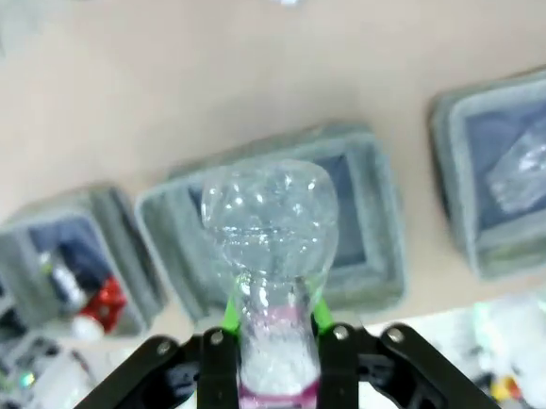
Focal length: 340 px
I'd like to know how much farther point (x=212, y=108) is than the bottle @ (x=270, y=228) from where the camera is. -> 29.2 cm
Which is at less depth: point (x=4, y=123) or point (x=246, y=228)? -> point (x=246, y=228)
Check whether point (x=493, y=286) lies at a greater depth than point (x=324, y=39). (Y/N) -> Y
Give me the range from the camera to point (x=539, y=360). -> 42.6 cm
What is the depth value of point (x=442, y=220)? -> 42.1 cm
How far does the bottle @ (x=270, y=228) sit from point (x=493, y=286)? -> 48.3 cm
